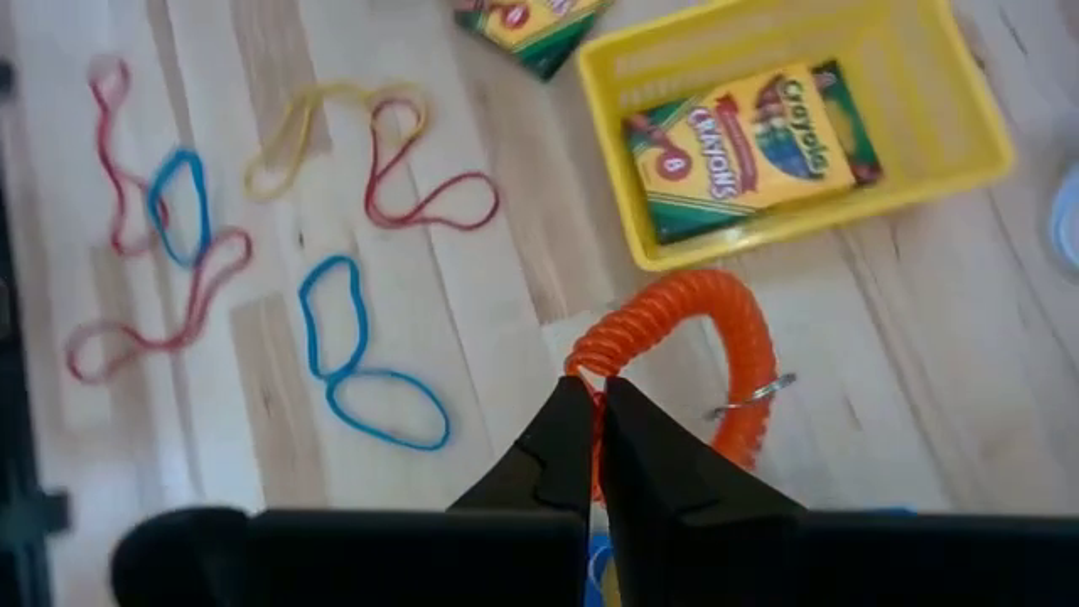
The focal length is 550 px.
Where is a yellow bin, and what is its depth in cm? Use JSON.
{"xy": [938, 134], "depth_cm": 23.8}
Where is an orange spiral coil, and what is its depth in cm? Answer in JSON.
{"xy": [687, 294], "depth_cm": 11.5}
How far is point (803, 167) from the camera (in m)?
0.27
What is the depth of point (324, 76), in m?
0.34
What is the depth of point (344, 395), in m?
0.30
